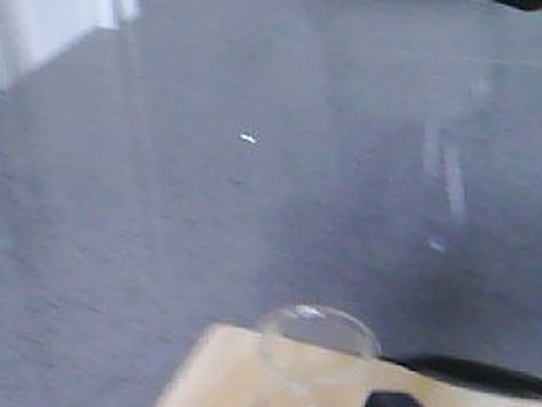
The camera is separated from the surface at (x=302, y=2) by 1.08m.
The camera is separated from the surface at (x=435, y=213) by 0.68m.
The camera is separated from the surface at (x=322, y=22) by 1.02m.
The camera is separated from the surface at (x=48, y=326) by 0.57m.
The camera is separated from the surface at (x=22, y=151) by 0.78m.
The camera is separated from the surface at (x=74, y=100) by 0.87m.
